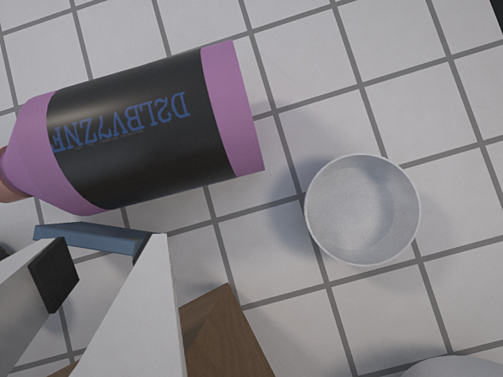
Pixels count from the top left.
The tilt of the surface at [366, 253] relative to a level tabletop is 65°.
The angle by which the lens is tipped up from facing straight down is 6°.
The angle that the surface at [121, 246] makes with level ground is 0°.
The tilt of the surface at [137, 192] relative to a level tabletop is 66°.
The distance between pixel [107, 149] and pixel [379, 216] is 14.8 cm.
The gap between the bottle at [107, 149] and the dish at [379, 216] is 2.6 cm.
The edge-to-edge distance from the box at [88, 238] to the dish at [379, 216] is 8.8 cm.
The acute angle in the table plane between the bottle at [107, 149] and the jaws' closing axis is 12°.
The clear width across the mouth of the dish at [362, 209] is 5.8 cm.
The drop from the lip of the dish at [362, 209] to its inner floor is 1.8 cm.
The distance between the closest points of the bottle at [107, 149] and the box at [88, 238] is 0.8 cm.
